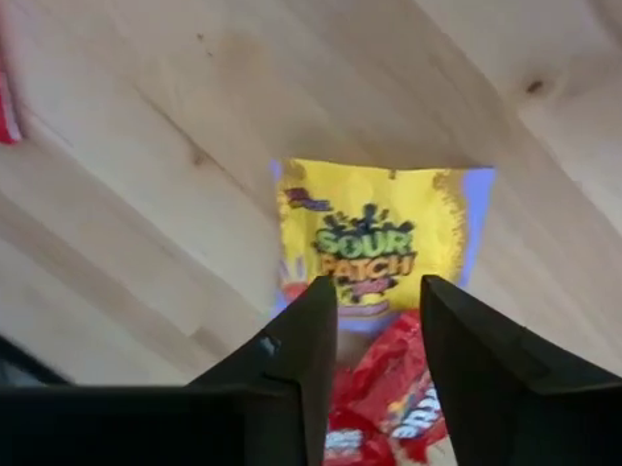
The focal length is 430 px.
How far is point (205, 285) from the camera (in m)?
0.195
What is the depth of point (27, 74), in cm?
16.1
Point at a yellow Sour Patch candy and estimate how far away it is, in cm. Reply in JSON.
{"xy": [380, 226], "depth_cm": 14.8}
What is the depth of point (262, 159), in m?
0.158
